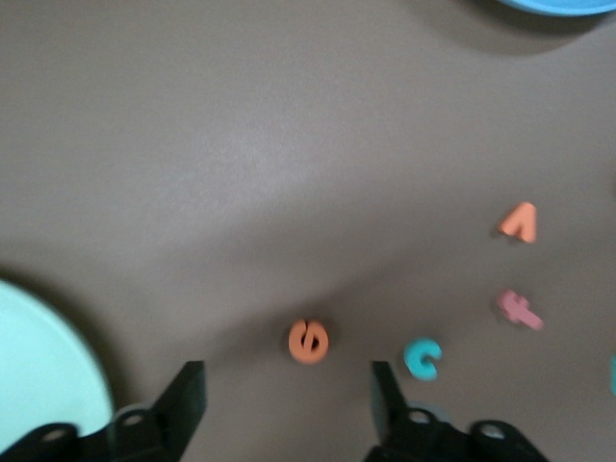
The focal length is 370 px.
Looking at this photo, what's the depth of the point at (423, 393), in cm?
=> 25.8 centimetres
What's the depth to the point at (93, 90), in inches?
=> 8.9 inches
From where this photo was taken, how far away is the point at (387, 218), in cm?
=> 24.7 centimetres
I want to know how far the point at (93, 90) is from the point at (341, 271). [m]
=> 0.191 metres
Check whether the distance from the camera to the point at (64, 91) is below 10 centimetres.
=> no
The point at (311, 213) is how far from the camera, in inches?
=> 9.5 inches
